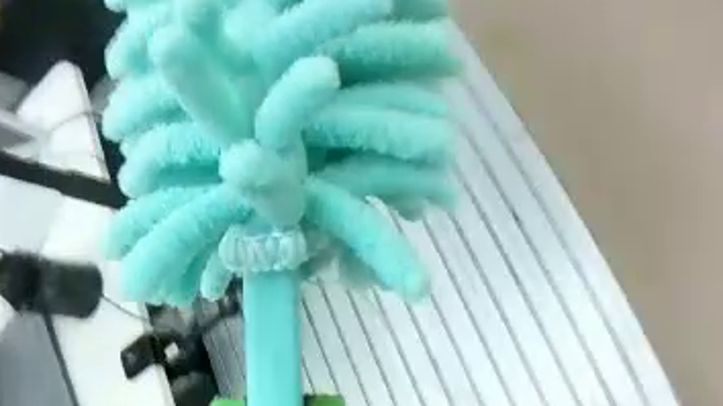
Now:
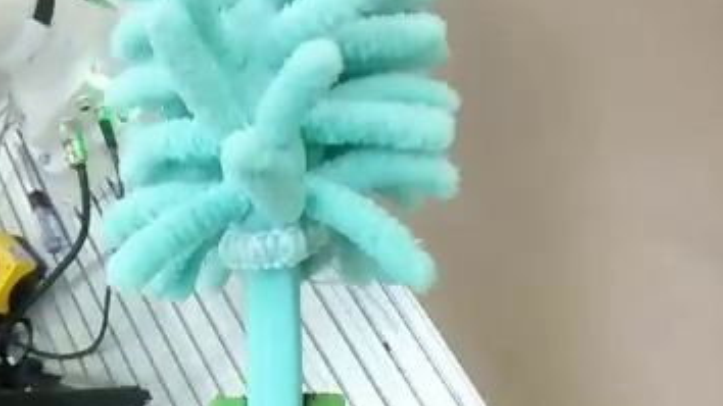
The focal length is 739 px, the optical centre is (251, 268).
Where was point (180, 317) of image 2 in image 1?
hidden
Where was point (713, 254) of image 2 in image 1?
out of view
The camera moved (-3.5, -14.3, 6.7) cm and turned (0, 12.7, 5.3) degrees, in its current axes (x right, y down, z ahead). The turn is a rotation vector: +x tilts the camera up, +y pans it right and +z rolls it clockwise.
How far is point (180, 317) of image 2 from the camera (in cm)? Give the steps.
Match in image 1: hidden, so can't triangulate
Depth ≈ 79.9 cm
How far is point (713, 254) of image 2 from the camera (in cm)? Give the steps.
Match in image 1: out of view, so can't triangulate
Depth ≈ 43.8 cm
